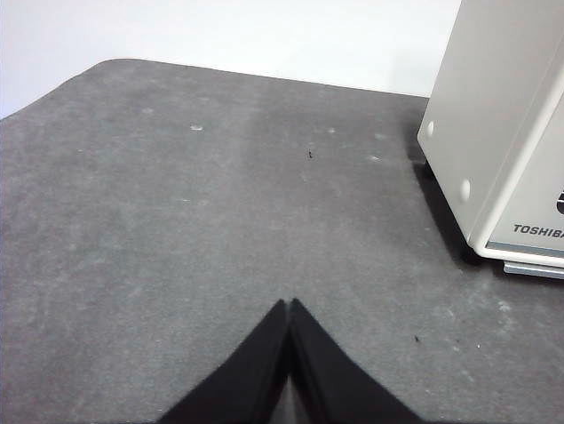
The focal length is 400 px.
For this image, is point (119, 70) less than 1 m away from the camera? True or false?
True
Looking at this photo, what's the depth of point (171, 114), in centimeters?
53.0
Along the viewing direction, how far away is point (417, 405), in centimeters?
22.8
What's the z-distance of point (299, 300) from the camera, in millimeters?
284
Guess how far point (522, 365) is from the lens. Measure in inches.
10.2
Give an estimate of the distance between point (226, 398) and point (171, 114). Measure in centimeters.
50.3
